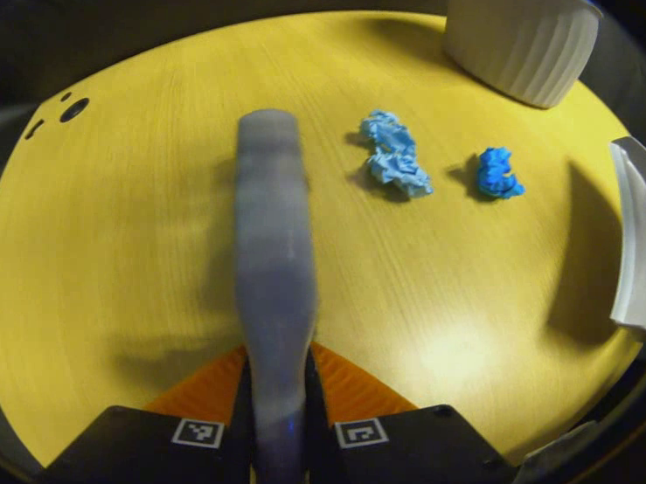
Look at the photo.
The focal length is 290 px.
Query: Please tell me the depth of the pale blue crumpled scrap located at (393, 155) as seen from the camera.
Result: Approximately 18.4 cm.
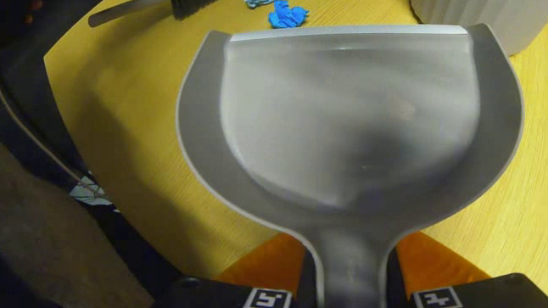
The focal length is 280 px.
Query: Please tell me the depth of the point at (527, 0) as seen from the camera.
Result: Approximately 12.1 cm.
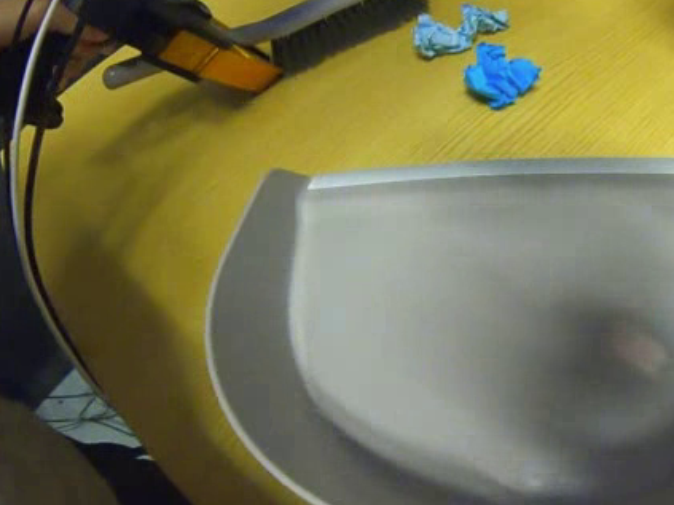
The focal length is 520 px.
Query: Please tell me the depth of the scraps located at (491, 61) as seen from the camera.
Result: Approximately 28.1 cm.
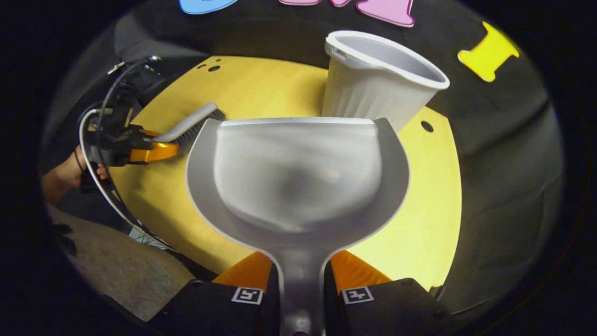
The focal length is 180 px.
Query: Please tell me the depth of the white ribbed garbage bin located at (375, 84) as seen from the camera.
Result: Approximately 20.0 cm.
